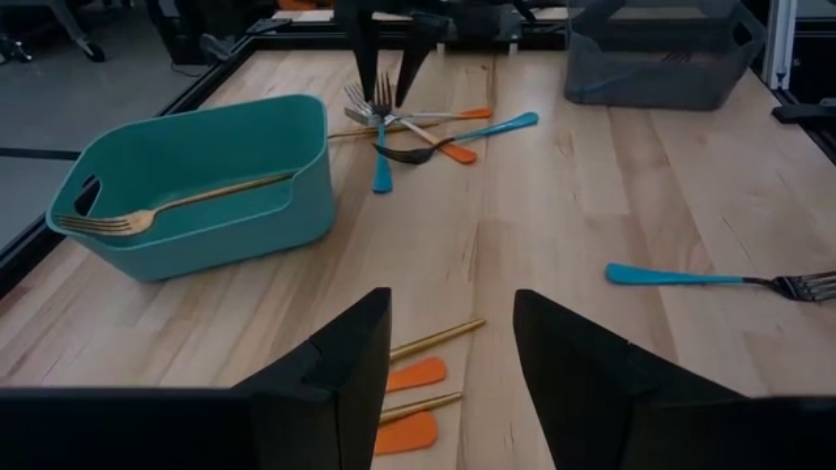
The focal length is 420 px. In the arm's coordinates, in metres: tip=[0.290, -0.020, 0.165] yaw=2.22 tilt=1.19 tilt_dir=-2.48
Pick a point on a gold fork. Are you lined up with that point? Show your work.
Gold fork: pixel (171, 206)
Going straight down, the gripper lands: below the image
Gap right in the image ~ -0.221 m
Gap up in the image ~ 0.208 m
Image right, in the arm's axes = (cos(yaw), sin(yaw)) = (cos(2.22), sin(2.22)) = (-0.605, 0.797)
Image up, in the arm's axes = (-sin(yaw), cos(yaw)) = (-0.797, -0.605)
Move = gap right * image right + gap up * image up = -0.221 * (-0.605, 0.797) + 0.208 * (-0.797, -0.605) = (-0.032, -0.302) m
Goal = tip + move = (0.290, -0.020) + (-0.032, -0.302) = (0.258, -0.322) m
Distance to move = sqrt((-0.032)**2 + (-0.302)**2) = 0.304 m
Lined up (within 0.02 m)? 0.304 >= 0.02, so no
